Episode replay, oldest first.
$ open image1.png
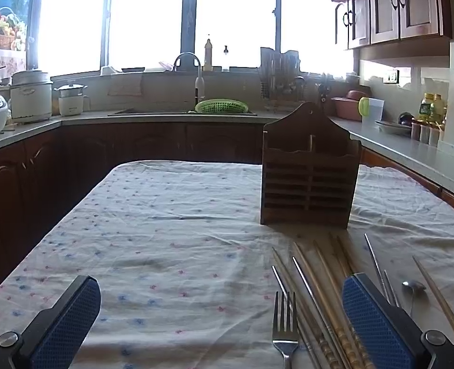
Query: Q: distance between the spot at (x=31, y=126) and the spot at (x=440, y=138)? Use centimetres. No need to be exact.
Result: 204
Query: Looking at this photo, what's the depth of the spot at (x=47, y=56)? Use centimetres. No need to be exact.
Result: 201
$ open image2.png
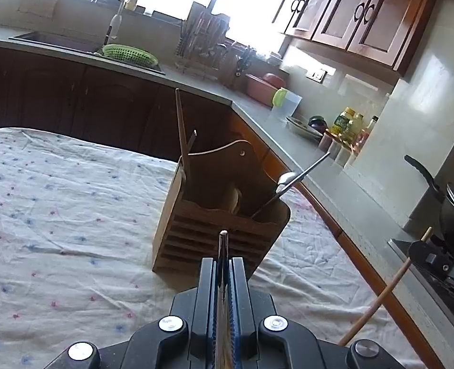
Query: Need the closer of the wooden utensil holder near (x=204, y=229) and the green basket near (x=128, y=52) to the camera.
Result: wooden utensil holder
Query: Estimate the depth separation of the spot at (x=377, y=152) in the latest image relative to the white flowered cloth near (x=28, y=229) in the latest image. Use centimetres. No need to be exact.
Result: 74
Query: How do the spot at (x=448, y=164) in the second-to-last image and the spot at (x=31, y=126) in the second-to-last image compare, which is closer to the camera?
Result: spot at (x=448, y=164) in the second-to-last image
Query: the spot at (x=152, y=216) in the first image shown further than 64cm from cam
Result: Nope.
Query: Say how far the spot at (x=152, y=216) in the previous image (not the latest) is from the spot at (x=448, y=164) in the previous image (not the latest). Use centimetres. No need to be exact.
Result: 91
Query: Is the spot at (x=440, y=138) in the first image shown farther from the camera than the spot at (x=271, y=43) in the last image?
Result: Nope.
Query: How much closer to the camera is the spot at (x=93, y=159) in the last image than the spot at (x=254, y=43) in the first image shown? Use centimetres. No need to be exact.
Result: 143
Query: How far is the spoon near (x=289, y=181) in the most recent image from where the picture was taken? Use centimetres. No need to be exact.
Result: 44
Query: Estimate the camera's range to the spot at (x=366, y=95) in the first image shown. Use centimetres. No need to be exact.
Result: 192
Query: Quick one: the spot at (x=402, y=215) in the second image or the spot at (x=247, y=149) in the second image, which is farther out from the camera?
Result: spot at (x=402, y=215) in the second image
